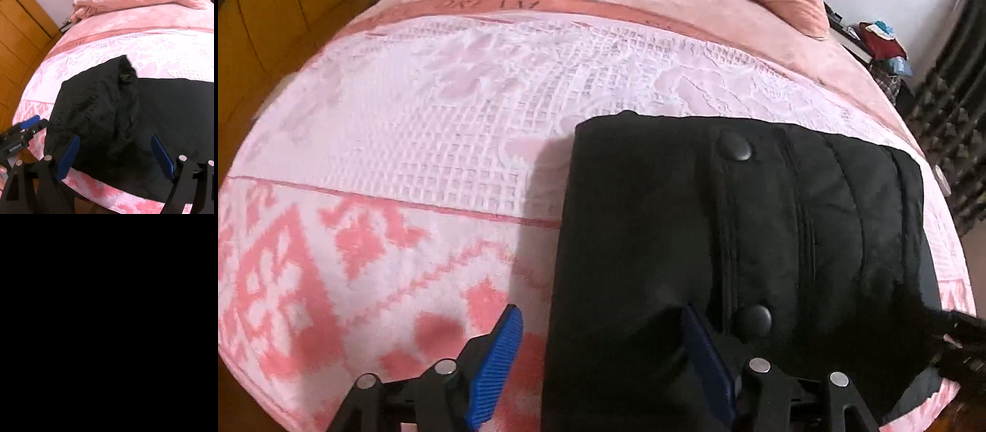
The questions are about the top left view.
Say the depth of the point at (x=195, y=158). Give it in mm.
117 mm.
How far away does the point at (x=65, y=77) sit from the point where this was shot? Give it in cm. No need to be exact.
I'd say 48 cm.
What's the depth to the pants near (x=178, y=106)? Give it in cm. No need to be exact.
Somewhere near 17 cm.
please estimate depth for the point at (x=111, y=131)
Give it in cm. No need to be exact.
20 cm from the camera.
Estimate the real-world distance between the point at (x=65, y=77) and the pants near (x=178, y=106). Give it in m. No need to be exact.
approx 0.47 m
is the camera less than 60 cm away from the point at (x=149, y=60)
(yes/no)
yes
